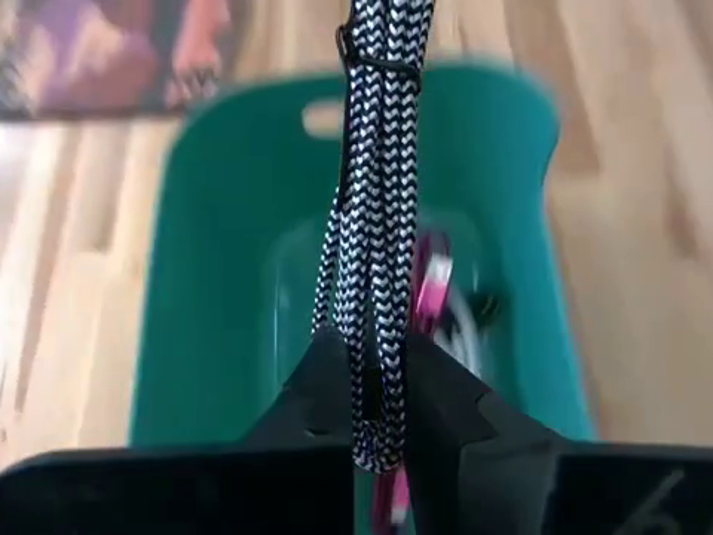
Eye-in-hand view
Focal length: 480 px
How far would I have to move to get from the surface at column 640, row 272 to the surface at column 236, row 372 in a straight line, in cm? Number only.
25.5
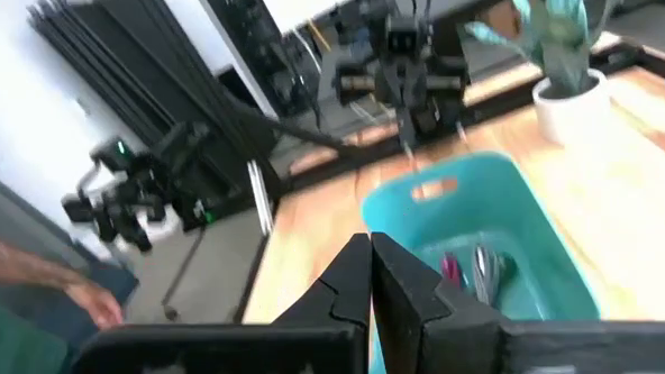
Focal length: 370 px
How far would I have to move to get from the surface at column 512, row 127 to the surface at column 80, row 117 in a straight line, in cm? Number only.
305.9
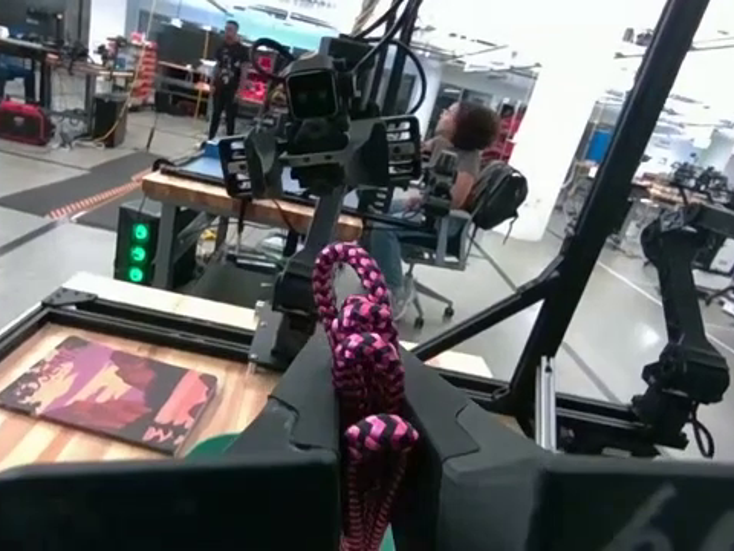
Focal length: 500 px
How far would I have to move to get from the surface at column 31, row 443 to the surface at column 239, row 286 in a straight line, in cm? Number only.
180.7
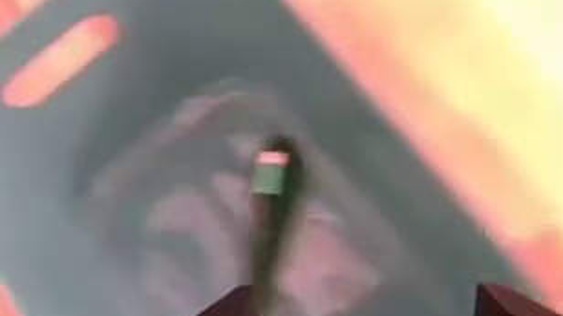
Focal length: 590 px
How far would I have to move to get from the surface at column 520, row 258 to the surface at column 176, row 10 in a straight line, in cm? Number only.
21.7
